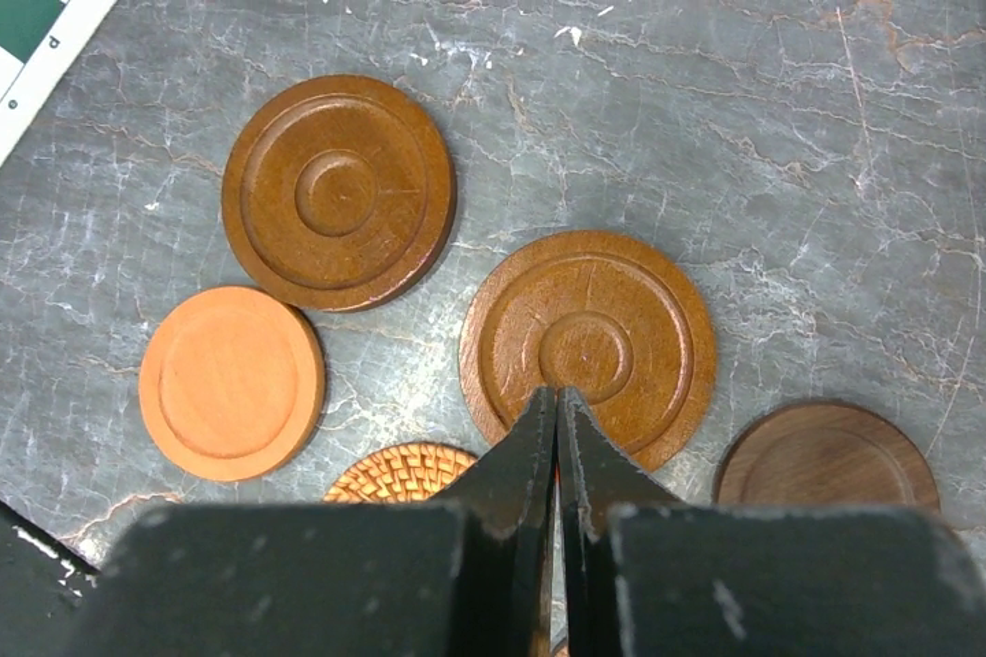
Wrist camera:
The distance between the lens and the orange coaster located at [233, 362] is 27.2 cm.
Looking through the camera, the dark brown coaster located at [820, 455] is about 24.3 cm away.
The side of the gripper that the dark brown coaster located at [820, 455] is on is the right.
